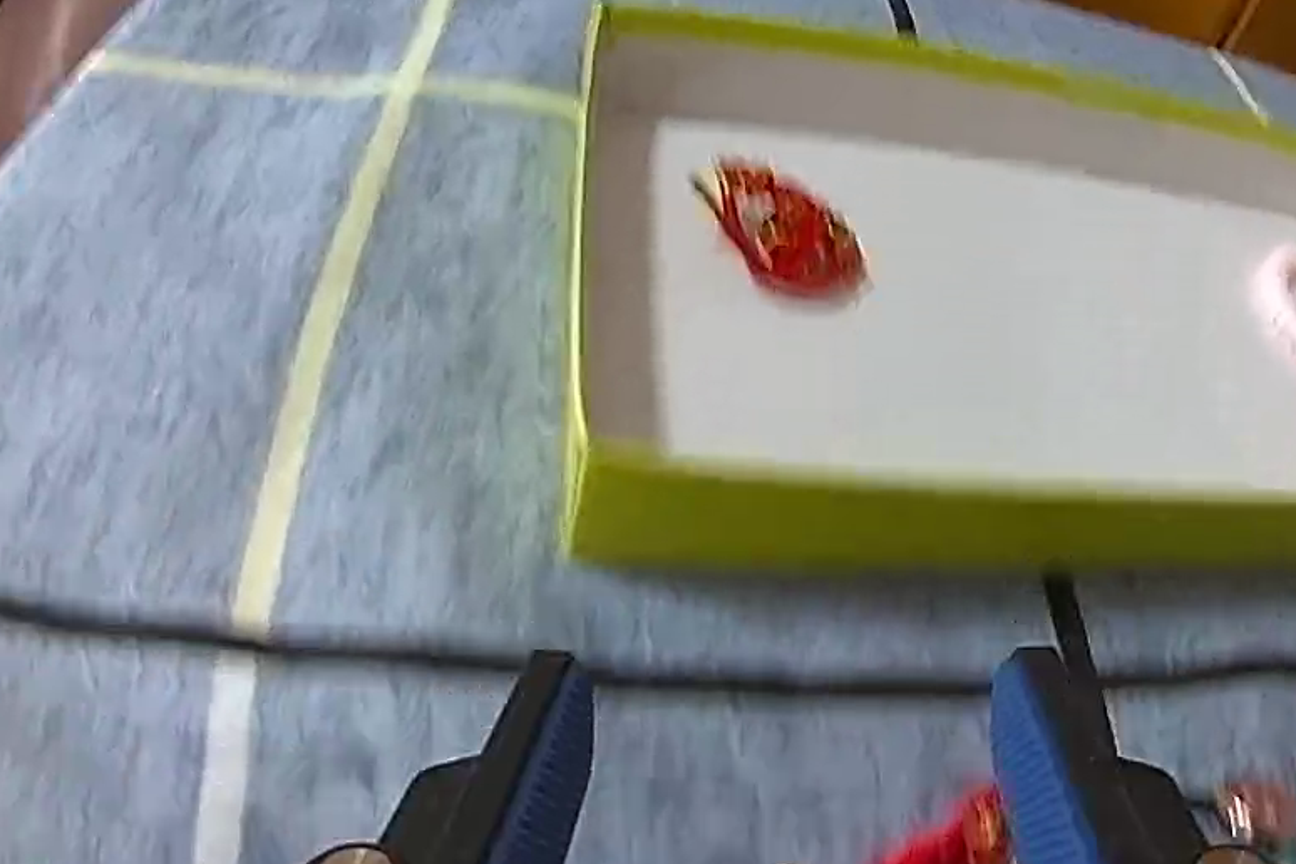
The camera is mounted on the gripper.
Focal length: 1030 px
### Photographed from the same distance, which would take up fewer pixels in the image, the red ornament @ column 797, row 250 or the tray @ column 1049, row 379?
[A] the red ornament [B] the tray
A

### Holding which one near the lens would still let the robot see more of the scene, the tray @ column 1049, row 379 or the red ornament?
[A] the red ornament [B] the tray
A

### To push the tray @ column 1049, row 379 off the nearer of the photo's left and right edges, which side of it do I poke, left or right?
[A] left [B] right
A

